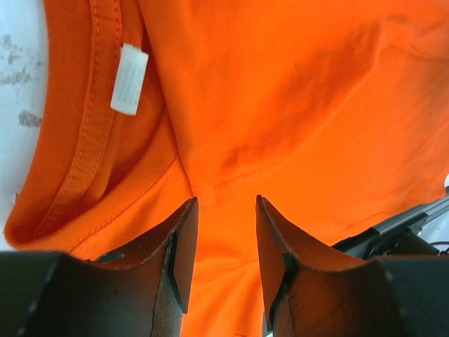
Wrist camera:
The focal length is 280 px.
Question: Which way, right or left, should a helper shove the small white tag at column 127, row 91, as seen by the camera, so the gap between it and the gripper shrinks?
Answer: right

Question: To extend this photo's scene beyond the small white tag at column 127, row 91, continuing away from the gripper, should I add canvas on the left or right edge?
Answer: left

